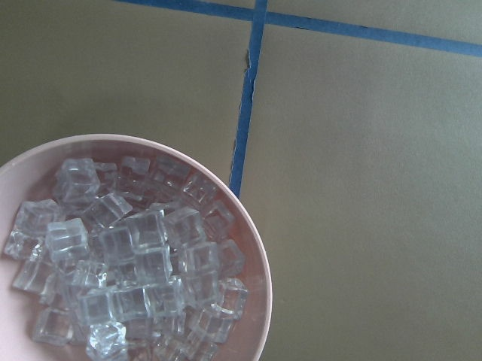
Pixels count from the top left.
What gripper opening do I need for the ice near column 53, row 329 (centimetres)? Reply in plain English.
Something like 2.8 centimeters.
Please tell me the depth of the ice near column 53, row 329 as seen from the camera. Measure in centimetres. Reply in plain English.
I'd say 26.4 centimeters.
